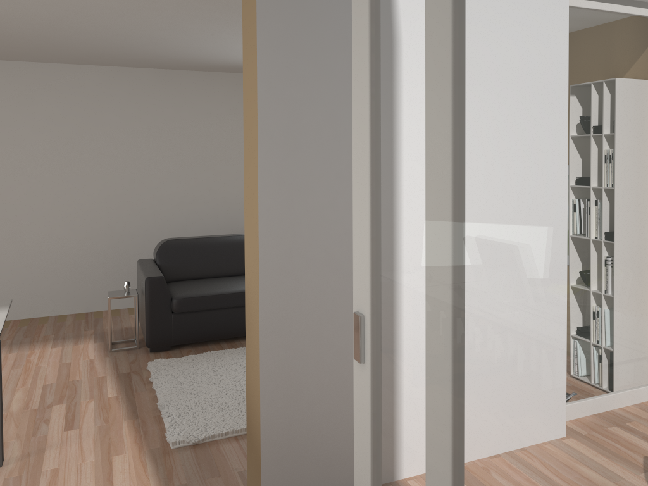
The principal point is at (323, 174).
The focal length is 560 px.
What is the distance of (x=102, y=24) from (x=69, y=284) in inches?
119

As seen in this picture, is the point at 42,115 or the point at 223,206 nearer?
the point at 42,115

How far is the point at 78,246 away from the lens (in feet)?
19.3

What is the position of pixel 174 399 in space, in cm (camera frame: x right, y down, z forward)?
(-99, 149, 369)

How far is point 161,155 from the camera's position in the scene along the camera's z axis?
6186 millimetres

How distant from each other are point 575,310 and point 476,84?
0.53 m

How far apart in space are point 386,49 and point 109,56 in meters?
4.42

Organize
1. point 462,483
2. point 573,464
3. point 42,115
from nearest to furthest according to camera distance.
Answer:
1. point 573,464
2. point 462,483
3. point 42,115

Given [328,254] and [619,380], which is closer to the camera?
[619,380]

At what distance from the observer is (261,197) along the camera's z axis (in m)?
2.50

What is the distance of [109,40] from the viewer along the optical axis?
185 inches

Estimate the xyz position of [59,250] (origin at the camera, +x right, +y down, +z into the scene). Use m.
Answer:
(-2.76, 0.80, 5.82)

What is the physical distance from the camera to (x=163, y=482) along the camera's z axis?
2.80m

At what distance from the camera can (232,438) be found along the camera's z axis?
10.6 ft

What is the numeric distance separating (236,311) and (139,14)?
2.59 meters

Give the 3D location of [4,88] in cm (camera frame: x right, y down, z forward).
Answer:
(-321, -86, 559)

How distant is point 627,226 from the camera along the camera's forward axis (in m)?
0.91

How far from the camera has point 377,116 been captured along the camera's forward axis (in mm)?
1707

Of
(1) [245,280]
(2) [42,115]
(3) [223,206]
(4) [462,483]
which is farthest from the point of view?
(3) [223,206]

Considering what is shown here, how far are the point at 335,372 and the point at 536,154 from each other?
189 centimetres

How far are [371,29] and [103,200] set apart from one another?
197 inches

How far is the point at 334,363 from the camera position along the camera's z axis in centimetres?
266

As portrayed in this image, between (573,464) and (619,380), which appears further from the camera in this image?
(573,464)
